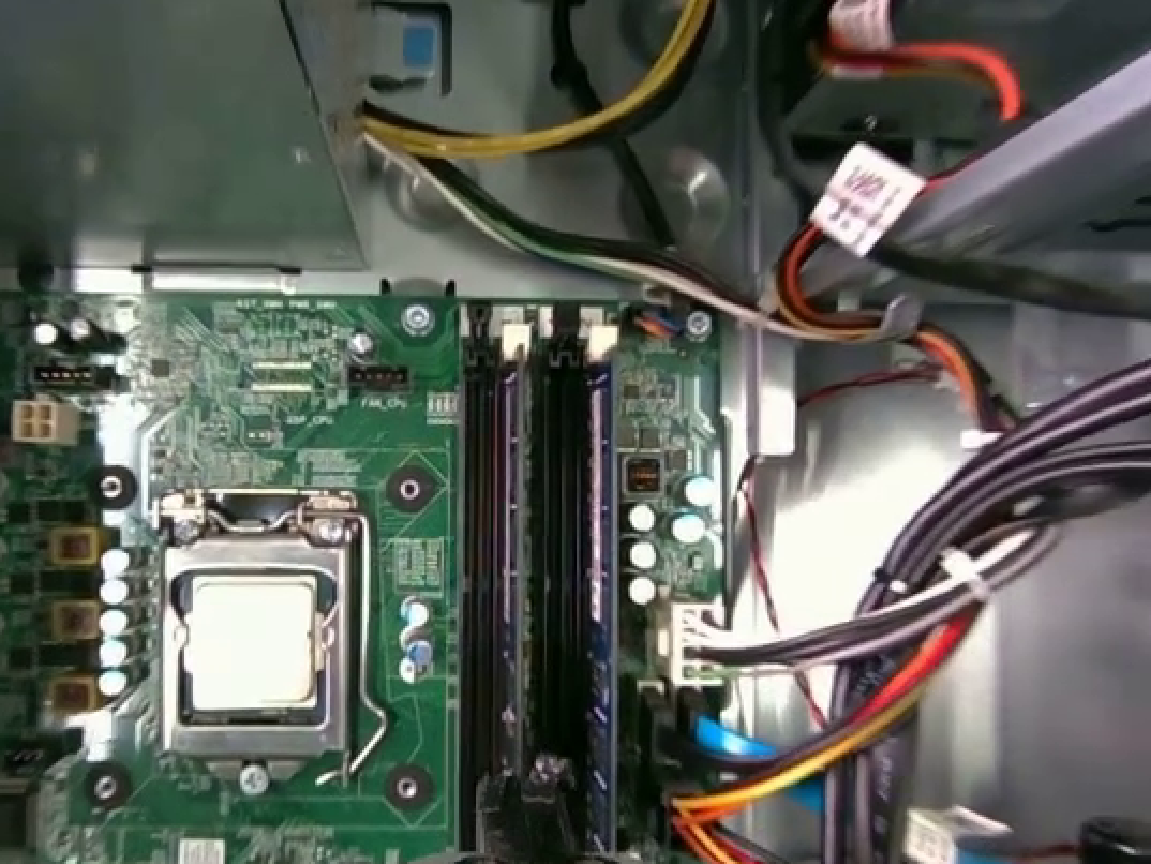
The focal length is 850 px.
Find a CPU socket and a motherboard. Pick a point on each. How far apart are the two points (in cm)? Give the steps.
CPU socket: at (264, 569), depth ≈ 21.2 cm
Motherboard: at (187, 590), depth ≈ 21.1 cm
Offset in the image plane ≈ 2.0 cm
Depth offset = 21.2 - 21.1 = 0.1 cm
Total distance = √(offset in the image plane² + depth offset²) = √(2.0² + 0.1²) = 2.0 cm
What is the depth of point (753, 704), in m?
0.226
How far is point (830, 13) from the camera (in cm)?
17.5
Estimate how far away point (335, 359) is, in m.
0.220
